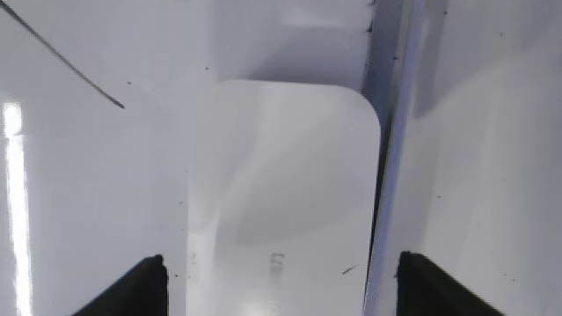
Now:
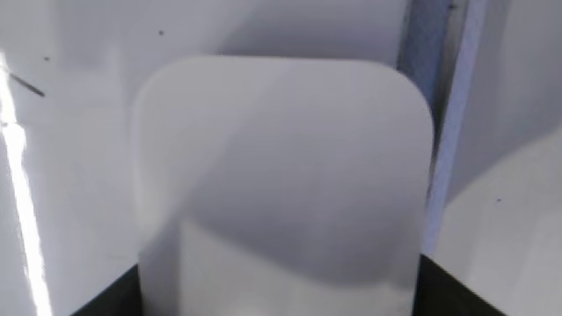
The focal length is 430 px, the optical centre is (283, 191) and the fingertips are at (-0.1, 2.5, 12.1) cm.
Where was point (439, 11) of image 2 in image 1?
[387, 60]
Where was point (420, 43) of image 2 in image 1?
[376, 80]
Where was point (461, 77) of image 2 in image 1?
[403, 104]
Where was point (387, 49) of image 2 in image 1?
[354, 82]
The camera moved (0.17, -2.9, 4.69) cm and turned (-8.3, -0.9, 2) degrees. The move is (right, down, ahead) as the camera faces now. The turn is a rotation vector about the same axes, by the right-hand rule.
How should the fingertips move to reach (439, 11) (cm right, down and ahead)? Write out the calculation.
Same point in image 1: (387, 60)
Lens distortion: small
Without the rotation = (387, 60) rotated by (8.3, 0.9, -2) degrees = (394, -16)
Shift in x = 394 − 439 = -45 px
Pixels from centre = 394 − 283 = 111 px
Depth = (focal length × move right − pixels from centre × move ahead) / shift = (430 × 0.17 − 111 × 4.69) / (-45) = (73.1 − 520.59) / (-45) = -447.49 / (-45) = 9.9 cm
Right of the camera = (x − centre x) × depth / focal length = (439 − 283) × 9.9 / 430 = 3.6 cm
Down from the camera = (y − centre y) × depth / focal length = (11 − 191) × 9.9 / 430 = -4.1 cm
Offset = (right, down, depth) − fingertips = (3.6, -4.1, 9.9) − (-0.1, 2.5, 12.1) = (3.7, -6.6, -2.2) cm
Would the fingertips close on that exact spot? no
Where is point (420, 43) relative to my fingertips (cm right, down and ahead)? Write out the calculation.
Same point in image 1: (376, 80)
Lens distortion: small
Without the rotation = (376, 80) rotated by (8.3, 0.9, -2) degrees = (383, 6)
Shift in x = 383 − 420 = -37 px
Pixels from centre = 383 − 283 = 100 px
Depth = (focal length × move right − pixels from centre × move ahead) / shift = (430 × 0.17 − 100 × 4.69) / (-37) = (73.1 − 469) / (-37) = -395.9 / (-37) = 10.7 cm
Right of the camera = (x − centre x) × depth / focal length = (420 − 283) × 10.7 / 430 = 3.4 cm
Down from the camera = (y − centre y) × depth / focal length = (43 − 191) × 10.7 / 430 = -3.7 cm
Offset = (right, down, depth) − fingertips = (3.4, -3.7, 10.7) − (-0.1, 2.5, 12.1) = (3.5, -6.2, -1.4) cm
Would the fingertips close on that exact spot? no
